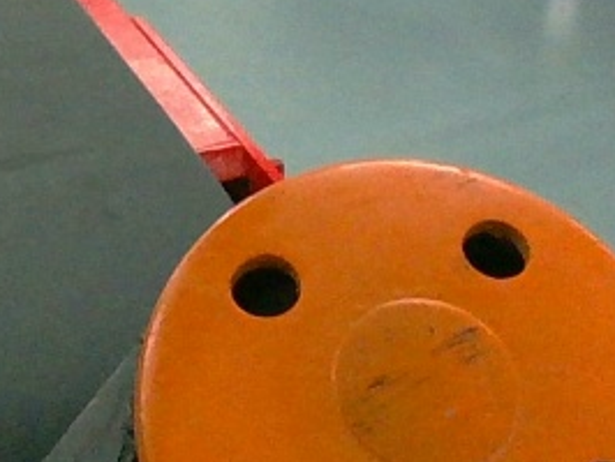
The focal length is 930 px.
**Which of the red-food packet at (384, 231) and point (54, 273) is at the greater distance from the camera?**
This photo doesn't show any red-food packet.

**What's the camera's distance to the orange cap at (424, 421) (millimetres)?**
I'd say 70 millimeters.

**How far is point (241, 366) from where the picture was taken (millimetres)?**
Approximately 72 millimeters.

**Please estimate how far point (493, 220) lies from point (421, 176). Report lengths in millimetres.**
Estimated: 7 millimeters.

